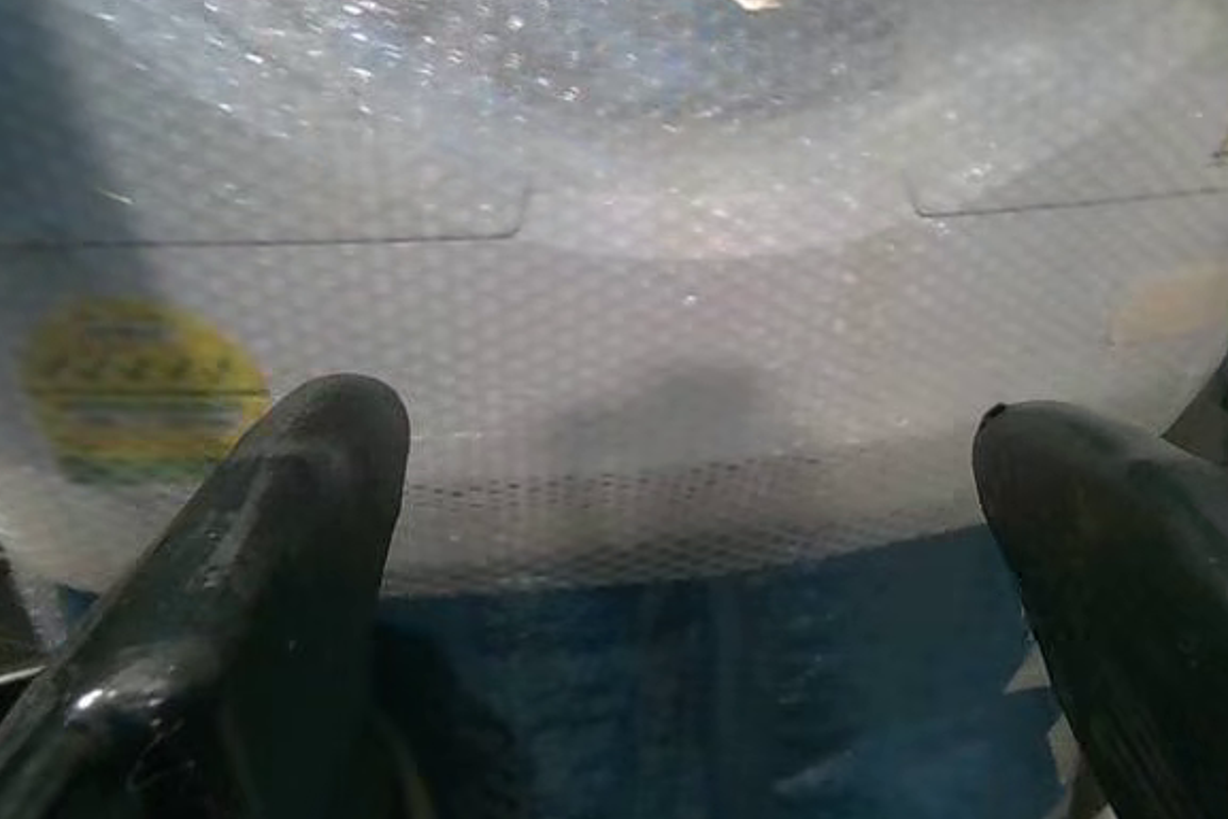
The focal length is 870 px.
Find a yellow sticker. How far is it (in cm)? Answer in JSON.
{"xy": [135, 381], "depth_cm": 29.9}
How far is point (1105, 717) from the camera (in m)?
0.077
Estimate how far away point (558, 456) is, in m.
0.342
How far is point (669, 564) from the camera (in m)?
0.396
